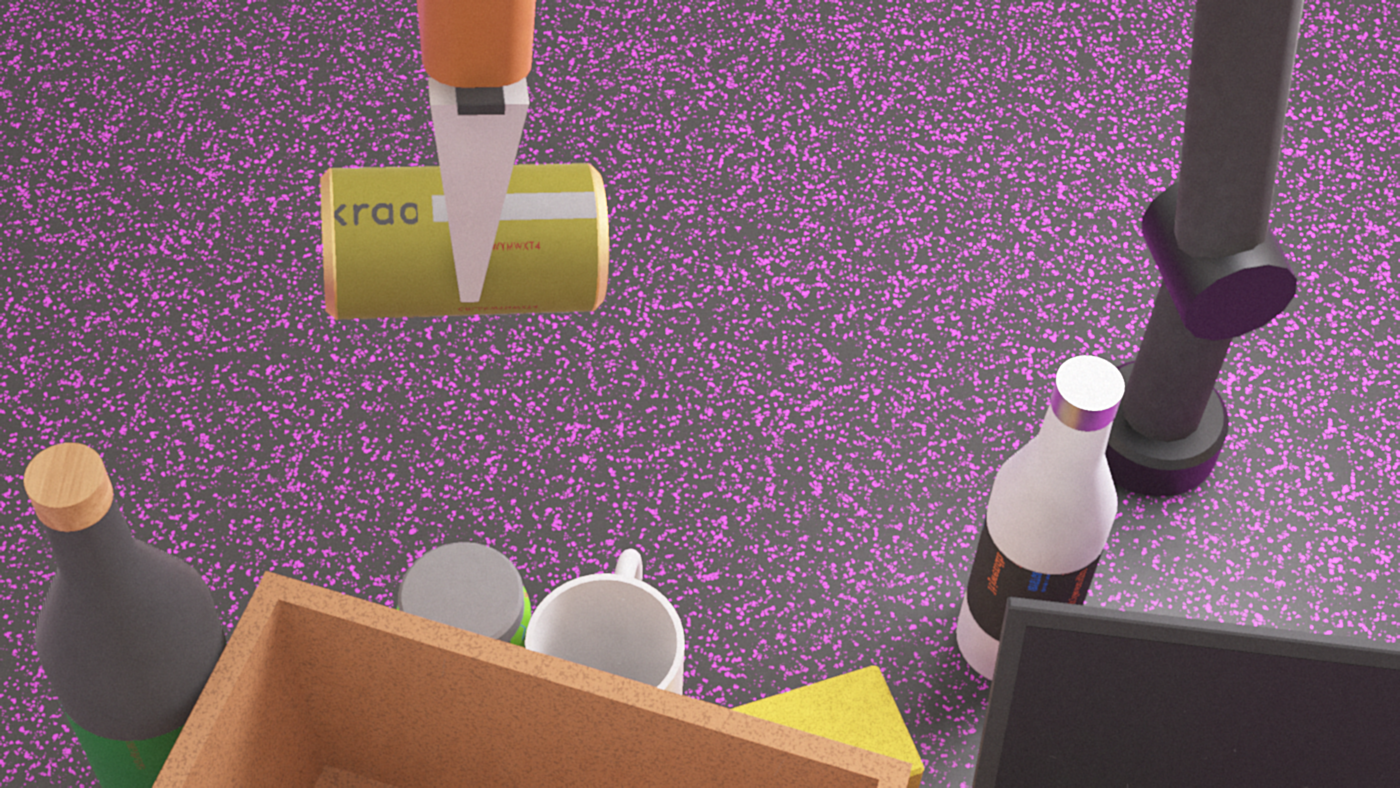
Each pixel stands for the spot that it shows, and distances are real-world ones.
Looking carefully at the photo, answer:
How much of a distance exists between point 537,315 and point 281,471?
0.181 meters

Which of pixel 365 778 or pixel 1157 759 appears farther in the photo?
pixel 365 778

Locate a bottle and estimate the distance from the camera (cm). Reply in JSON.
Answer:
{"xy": [1046, 511], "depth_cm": 94.7}

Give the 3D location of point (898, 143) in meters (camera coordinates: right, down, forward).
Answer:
(0.129, -0.162, 1.300)

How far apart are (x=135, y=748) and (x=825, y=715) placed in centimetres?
34.2

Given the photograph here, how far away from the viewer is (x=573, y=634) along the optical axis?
101.3 cm

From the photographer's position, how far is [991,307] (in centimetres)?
122.1

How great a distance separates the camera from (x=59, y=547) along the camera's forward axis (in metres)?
0.791

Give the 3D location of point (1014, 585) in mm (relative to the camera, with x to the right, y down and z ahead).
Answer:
(156, 95, 993)

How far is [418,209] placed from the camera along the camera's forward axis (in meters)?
0.855

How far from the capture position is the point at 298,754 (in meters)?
0.980

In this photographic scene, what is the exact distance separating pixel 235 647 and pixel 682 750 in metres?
0.201

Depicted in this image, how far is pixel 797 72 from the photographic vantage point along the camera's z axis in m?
1.336

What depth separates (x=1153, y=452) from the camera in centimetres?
111.8

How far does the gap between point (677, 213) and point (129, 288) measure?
1.108 ft

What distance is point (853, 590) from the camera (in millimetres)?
1101

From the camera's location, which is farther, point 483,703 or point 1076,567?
point 1076,567
